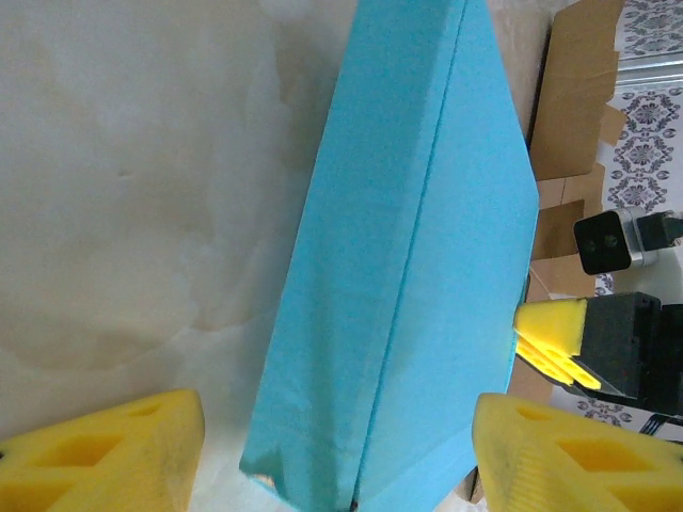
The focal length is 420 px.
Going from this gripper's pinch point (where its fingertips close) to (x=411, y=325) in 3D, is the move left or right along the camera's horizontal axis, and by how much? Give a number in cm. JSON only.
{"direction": "right", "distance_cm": 1.8}

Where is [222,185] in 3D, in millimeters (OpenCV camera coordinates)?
(-27, -18, 101)

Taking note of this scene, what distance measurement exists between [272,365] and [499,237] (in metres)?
0.119

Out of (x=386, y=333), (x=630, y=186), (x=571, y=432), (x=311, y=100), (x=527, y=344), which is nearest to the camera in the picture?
(x=571, y=432)

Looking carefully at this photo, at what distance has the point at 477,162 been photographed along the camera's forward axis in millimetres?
130

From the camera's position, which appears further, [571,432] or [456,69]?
[456,69]

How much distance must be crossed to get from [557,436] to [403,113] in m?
0.071

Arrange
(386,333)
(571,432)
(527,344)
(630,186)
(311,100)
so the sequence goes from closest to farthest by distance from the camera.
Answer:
(571,432), (386,333), (311,100), (527,344), (630,186)

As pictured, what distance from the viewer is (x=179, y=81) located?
0.292 feet

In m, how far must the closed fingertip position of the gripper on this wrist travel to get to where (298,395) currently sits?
0.010

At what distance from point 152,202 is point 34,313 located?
0.030 m

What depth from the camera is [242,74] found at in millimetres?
102

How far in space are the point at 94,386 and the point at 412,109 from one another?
0.088 metres

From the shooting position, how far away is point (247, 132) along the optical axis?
4.16 inches

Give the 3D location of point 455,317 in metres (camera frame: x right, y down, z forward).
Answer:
(0.039, 0.019, 0.136)

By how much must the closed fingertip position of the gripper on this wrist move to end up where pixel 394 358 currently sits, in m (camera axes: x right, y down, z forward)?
(0.013, -0.011, 0.003)

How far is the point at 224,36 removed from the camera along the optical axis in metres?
0.096

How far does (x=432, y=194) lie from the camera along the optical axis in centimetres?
10.1

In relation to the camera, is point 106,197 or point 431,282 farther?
point 431,282

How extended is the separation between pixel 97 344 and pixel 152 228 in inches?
1.00

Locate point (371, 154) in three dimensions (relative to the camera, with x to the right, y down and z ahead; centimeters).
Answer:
(0.9, -2.4, 9.6)

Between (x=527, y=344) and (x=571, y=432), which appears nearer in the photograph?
(x=571, y=432)

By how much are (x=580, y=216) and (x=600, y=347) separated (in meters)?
0.133

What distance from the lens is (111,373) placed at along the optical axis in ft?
0.279

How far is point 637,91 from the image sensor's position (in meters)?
0.618

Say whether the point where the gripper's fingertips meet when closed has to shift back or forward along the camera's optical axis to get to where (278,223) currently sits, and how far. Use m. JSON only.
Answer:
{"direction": "forward", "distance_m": 0.025}

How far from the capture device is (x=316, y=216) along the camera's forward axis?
100 mm
